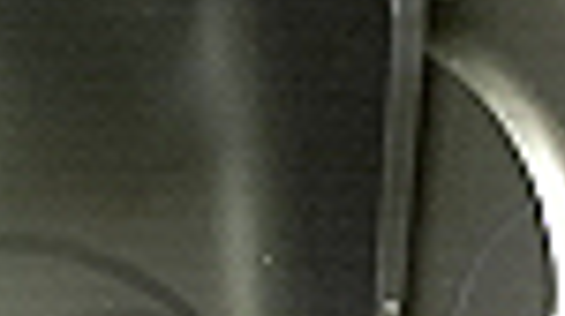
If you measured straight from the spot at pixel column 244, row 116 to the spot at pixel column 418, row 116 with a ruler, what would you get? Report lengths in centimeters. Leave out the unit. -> 4.8
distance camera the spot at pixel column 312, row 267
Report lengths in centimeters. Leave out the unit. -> 20.3
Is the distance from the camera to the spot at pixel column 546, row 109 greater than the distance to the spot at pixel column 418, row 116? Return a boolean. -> false
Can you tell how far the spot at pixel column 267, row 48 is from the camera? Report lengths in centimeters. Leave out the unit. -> 18.2
